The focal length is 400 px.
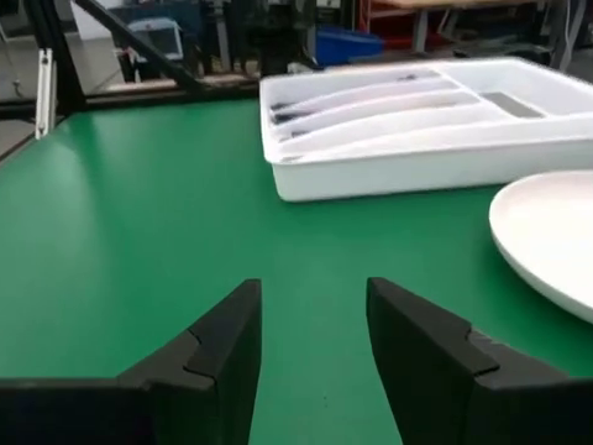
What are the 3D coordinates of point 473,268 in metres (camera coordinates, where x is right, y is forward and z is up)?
(0.130, 0.301, -0.034)

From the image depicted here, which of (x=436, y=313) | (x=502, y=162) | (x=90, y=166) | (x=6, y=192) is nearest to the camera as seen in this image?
(x=436, y=313)

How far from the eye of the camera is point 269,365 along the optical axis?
0.775ft

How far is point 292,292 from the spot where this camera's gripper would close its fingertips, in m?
0.18

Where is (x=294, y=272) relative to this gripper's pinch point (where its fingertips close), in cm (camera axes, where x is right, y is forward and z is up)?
(-0.6, 19.5, -1.9)

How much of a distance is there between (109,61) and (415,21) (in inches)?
103.22

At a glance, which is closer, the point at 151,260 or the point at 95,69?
the point at 151,260

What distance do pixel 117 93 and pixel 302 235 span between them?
56.3cm

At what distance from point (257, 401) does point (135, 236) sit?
0.20 meters

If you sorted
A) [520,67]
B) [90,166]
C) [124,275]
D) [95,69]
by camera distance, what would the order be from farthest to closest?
[95,69] → [520,67] → [90,166] → [124,275]

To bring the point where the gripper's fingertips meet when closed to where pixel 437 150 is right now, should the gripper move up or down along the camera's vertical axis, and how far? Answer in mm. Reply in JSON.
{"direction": "up", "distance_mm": 83}

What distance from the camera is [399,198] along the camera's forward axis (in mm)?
387

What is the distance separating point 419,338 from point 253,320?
0.112 feet

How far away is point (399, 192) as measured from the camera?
15.41 inches

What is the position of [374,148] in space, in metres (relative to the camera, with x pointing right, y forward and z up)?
(0.079, 0.412, 0.075)

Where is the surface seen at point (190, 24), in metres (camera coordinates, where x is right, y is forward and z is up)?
(-0.671, 2.503, 1.257)

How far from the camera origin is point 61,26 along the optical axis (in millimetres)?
625

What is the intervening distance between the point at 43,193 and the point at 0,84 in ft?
14.19

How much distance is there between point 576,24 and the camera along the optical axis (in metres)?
3.08

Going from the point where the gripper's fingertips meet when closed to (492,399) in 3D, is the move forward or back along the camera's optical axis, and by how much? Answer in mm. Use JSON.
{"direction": "back", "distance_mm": 54}

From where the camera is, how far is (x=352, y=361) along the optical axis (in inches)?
9.33

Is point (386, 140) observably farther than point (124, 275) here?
Yes

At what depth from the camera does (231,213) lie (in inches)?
14.95

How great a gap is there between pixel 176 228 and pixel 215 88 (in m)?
0.40

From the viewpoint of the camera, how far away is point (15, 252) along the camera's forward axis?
33.8cm

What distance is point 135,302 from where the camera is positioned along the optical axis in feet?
0.93

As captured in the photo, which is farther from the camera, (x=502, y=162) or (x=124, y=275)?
(x=502, y=162)
